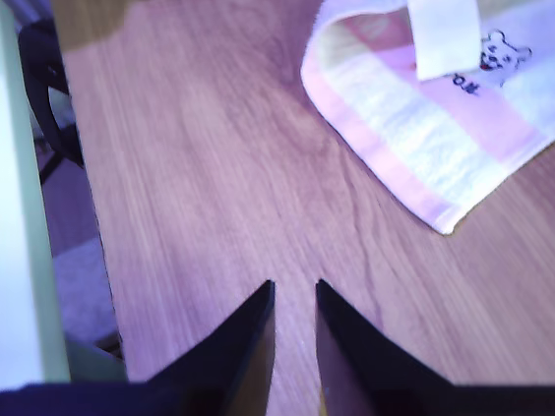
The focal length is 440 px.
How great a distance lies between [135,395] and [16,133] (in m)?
0.256

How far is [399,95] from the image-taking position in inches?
8.40

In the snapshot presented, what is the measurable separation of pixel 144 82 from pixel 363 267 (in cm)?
16.3

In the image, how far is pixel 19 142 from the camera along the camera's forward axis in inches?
10.34

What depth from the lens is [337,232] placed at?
0.622 ft

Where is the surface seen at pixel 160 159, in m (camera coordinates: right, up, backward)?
(-0.059, 0.024, -0.226)

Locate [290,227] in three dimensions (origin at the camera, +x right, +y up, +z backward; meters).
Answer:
(0.006, -0.009, -0.195)

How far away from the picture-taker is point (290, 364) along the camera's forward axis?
170mm

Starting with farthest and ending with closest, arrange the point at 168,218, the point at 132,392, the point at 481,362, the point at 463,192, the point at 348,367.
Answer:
the point at 168,218
the point at 463,192
the point at 481,362
the point at 348,367
the point at 132,392

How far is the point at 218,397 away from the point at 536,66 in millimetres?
202

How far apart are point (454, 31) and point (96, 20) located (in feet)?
0.708

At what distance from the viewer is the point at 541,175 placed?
18.2 centimetres

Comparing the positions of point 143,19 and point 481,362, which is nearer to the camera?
point 481,362

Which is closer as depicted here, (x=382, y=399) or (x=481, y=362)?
(x=382, y=399)

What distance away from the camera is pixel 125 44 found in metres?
0.270

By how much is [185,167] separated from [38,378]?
0.361 feet

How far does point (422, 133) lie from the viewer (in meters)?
0.198

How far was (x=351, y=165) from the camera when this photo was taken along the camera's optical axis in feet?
0.664

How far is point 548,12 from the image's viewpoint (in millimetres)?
215

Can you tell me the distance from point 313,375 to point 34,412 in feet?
0.413

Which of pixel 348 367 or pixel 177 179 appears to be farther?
pixel 177 179

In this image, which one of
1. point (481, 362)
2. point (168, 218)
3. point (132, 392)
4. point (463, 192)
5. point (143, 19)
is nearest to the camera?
point (132, 392)

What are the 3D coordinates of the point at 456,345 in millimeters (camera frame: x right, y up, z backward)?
(64, -50, -161)
